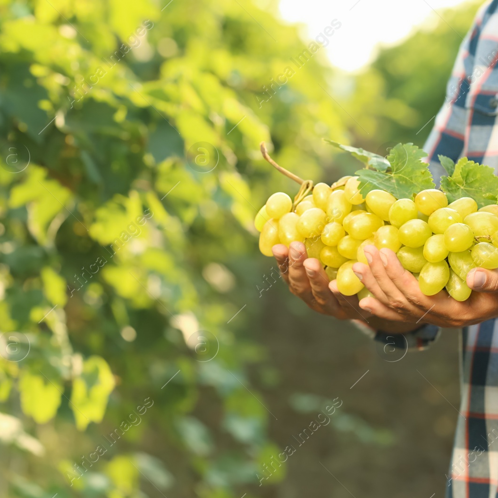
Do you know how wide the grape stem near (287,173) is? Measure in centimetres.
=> 0.6
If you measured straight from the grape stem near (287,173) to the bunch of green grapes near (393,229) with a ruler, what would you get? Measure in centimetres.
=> 13.6
